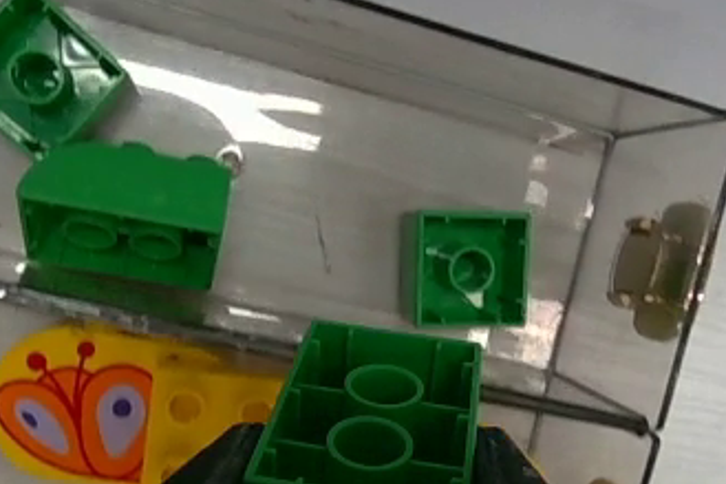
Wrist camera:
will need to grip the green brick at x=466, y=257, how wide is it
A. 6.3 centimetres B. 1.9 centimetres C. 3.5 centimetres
C.
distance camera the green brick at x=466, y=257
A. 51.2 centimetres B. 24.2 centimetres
B.
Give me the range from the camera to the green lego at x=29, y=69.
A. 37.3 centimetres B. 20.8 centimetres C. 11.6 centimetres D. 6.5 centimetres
B.
